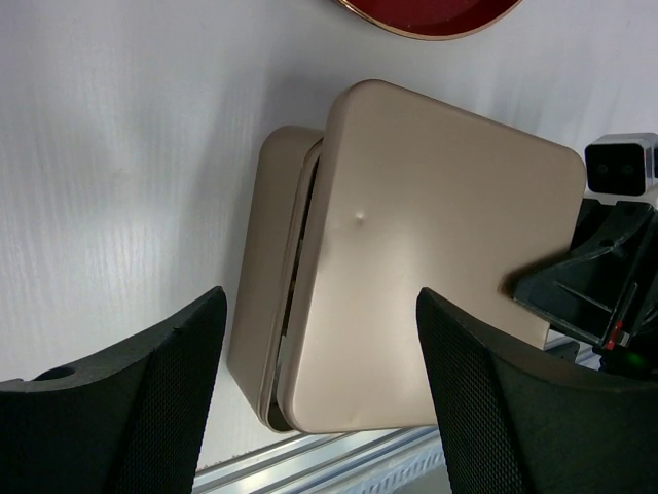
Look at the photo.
The camera sees pixel column 228, row 322 at a depth of 26.8 cm.
The picture puts pixel column 293, row 409 at a depth of 20.7 cm.
The depth of pixel column 313, row 252 is 19.5 cm.
Depth-wise, of pixel column 114, row 207 and pixel column 176, row 414, the nearer is pixel column 176, row 414.
Measured point to point, pixel column 114, row 207 and pixel column 293, row 409 are 14.0 cm apart.
The scene depth at pixel column 496, row 140 is 22.1 cm.
